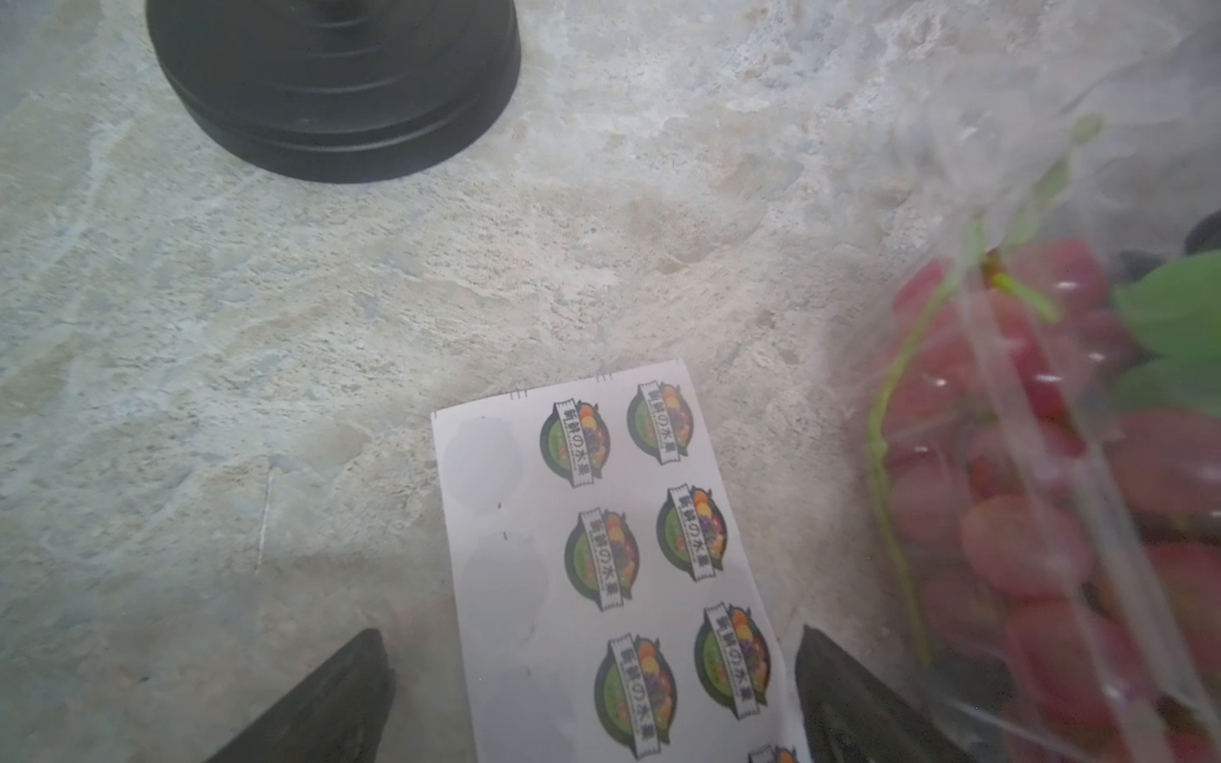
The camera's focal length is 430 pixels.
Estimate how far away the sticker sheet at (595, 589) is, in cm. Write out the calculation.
Physical span ≈ 7.3 cm
Edge pixels: (458, 617), (747, 560)
Span in the image = √((747 - 458)² + (617 - 560)²) = 295 px
Distance from the camera = focal length × physical span / span in the image = 430 × 7.3 / 295 = 10.6 cm
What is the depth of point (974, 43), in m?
0.183
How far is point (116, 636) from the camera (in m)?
0.094
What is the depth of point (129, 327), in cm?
11.4
